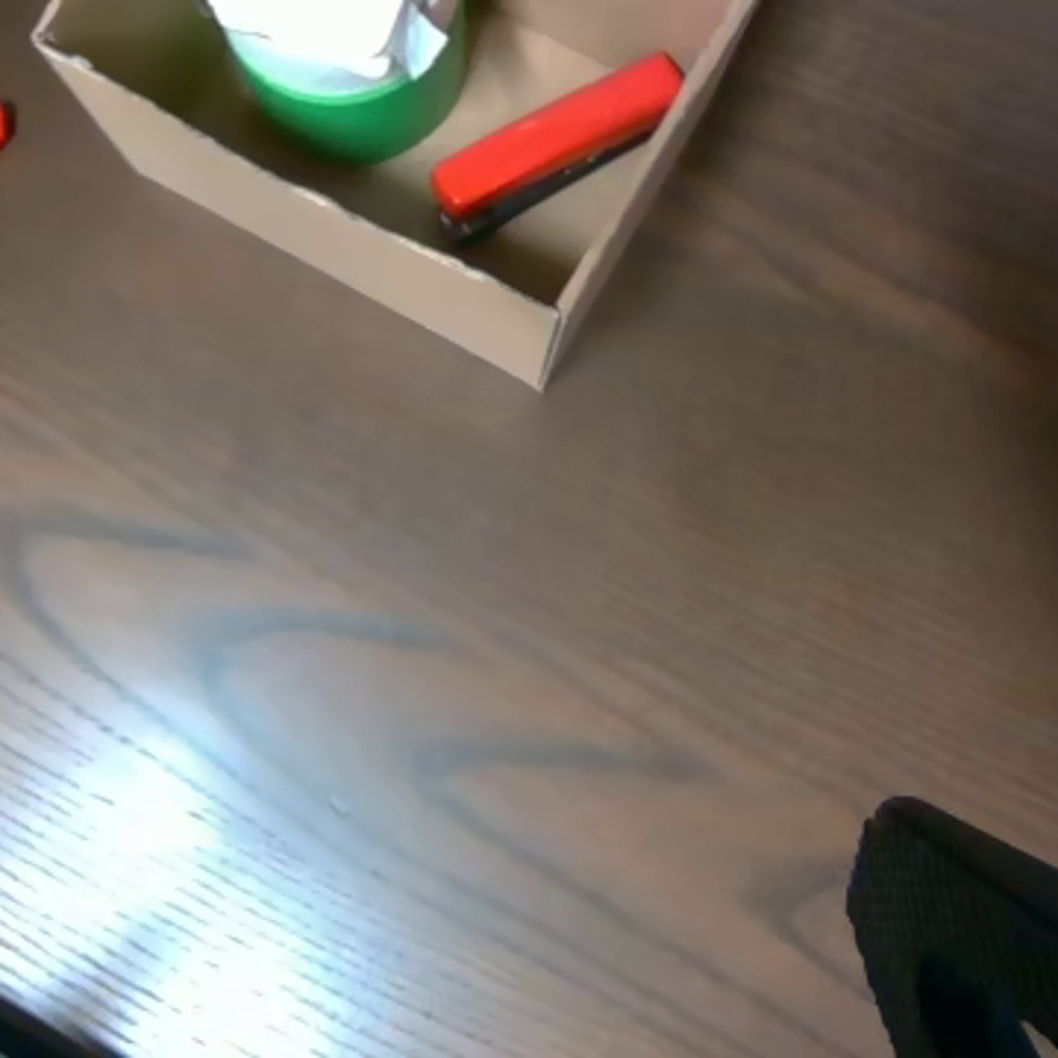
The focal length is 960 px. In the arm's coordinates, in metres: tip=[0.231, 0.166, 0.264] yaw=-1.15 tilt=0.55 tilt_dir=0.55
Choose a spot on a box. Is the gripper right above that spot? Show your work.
Box: pixel (504, 295)
Going straight down, the gripper lands at: (453, 697)
Offset right in the picture ≈ 0.017 m
Offset up in the picture ≈ 0.122 m
Picture right, in the arm's axes = (cos(yaw), sin(yaw)) = (cos(-1.15), sin(-1.15)) = (0.408, -0.913)
Picture up, in the arm's axes = (-sin(yaw), cos(yaw)) = (0.913, 0.408)
Move = offset right · picture right + offset up · picture up = 0.017 · (0.408, -0.913) + 0.122 · (0.913, 0.408) = (0.118, 0.034) m
Goal = tip + move = (0.231, 0.166) + (0.118, 0.034) = (0.349, 0.200) m
Distance to move = √(0.118² + 0.034²) = 0.123 m
Lined up (within 0.02 m)? 0.123 ≥ 0.02, so no
